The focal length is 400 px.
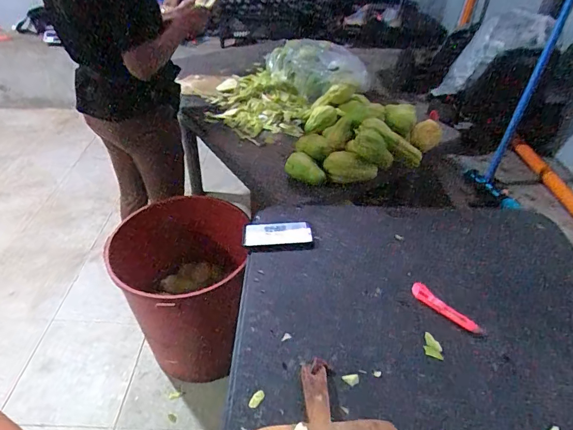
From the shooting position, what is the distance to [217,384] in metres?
1.388

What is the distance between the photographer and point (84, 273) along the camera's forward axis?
70.00 inches

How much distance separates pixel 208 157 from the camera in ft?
7.546

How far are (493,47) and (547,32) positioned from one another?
0.242m

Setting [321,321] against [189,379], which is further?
[189,379]

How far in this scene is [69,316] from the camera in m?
1.635

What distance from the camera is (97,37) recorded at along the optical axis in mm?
1127

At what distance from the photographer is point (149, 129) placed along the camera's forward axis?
1.306 metres

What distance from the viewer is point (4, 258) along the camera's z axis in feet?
6.385

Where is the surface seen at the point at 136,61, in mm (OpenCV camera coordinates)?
(-432, -442, 1151)

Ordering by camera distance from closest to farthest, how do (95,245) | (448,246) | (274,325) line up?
(274,325)
(448,246)
(95,245)

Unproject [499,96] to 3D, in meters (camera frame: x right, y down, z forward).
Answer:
(1.101, -0.610, 2.060)

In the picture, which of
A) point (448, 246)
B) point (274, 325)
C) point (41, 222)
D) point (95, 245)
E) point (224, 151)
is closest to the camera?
point (274, 325)

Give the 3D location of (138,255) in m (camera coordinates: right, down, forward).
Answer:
(-0.550, 0.151, 1.485)

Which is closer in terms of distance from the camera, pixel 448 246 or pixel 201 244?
pixel 448 246

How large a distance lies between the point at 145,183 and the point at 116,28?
52.2 centimetres

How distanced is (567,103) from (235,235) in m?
1.750

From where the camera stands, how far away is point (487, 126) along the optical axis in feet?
6.922

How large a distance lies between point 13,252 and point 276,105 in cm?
152.6

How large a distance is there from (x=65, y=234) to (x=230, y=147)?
3.990 ft

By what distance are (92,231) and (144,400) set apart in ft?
3.364

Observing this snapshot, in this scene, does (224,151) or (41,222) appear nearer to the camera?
(224,151)

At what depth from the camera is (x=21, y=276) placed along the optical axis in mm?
1849
